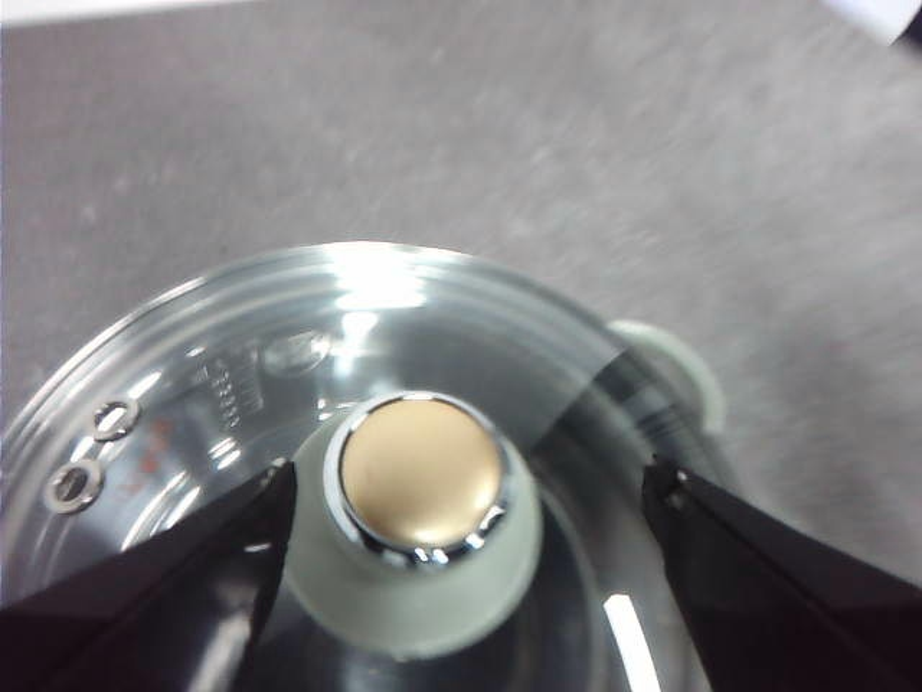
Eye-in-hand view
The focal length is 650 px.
Q1. Any idea how wide the knob at (x=419, y=505) is?
A1. A gripper closing on the knob at (x=419, y=505) needs an opening of about 0.04 meters.

Q2. Could you work out the distance between the knob at (x=419, y=505) and the lid at (x=216, y=375)?
A2. A string stretched from the knob at (x=419, y=505) to the lid at (x=216, y=375) would measure 0.12 meters.

